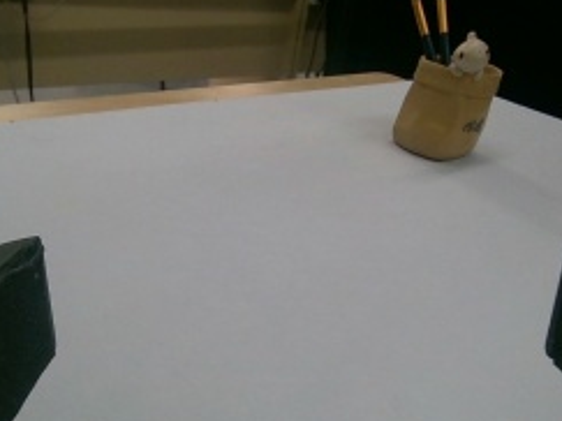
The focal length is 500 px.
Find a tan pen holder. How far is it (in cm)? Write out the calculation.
Pixel: (440, 123)
Edges: (409, 92), (484, 122)
Apparent span = √((484 - 409)² + (122 - 92)²) = 81 px
Physical span ≈ 7.2 cm
Depth = focal length · physical span / apparent span = 500 · 7.2 / 81 = 44.4 cm
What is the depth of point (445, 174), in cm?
42.7
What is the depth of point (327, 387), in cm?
21.4
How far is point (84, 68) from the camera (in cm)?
158.4
